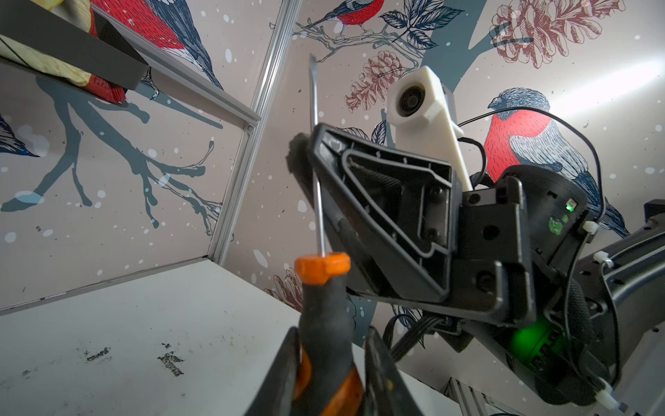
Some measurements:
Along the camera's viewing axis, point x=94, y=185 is 16.6 in out.
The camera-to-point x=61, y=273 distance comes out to 16.2 in.
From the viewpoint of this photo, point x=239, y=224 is 29.2 in away.
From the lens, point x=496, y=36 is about 20.9 in away.
